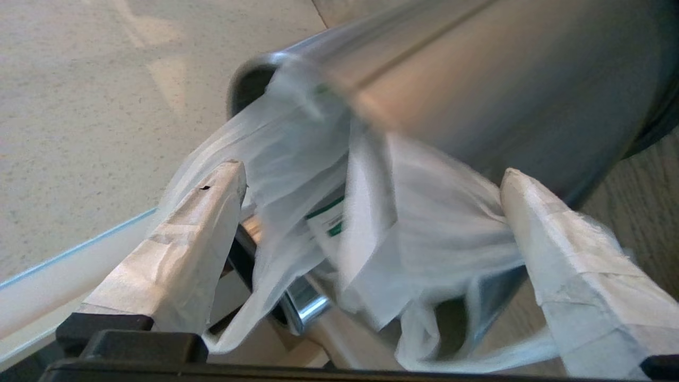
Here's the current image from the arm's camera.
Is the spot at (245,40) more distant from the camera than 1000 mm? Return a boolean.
false
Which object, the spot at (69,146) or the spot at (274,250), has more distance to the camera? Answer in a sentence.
Ranking the spot at (69,146) and the spot at (274,250) by depth, the farther comes out as the spot at (69,146).
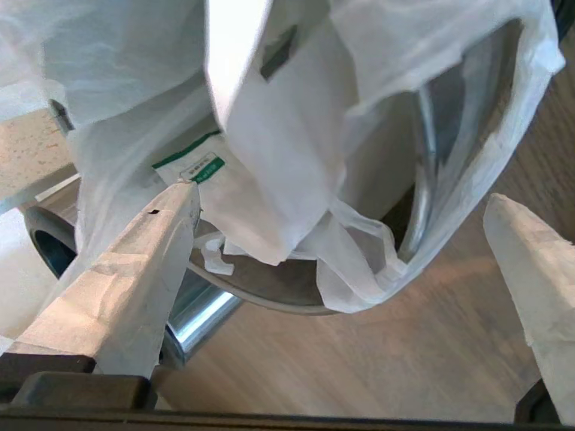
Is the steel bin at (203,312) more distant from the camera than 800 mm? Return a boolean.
false
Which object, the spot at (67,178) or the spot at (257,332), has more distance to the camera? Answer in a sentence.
Ranking the spot at (67,178) and the spot at (257,332) by depth, the farther comes out as the spot at (257,332).
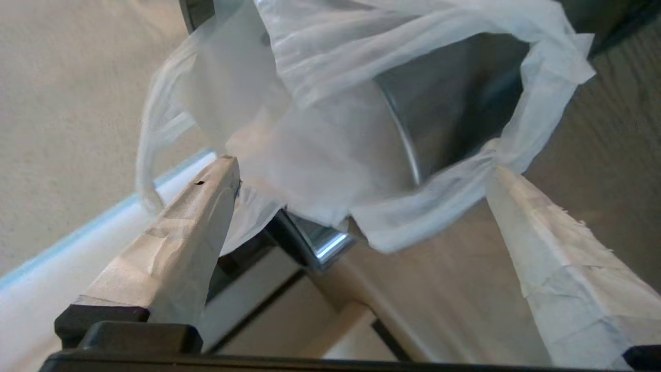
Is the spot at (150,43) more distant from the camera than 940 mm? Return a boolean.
false
